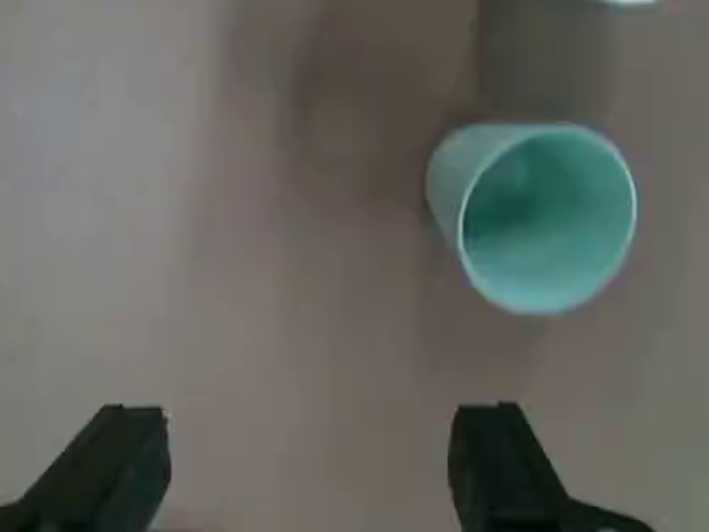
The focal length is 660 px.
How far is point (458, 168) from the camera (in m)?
0.279
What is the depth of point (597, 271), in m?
0.274
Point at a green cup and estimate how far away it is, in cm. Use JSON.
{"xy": [537, 216], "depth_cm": 32.5}
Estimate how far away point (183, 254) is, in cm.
32.0
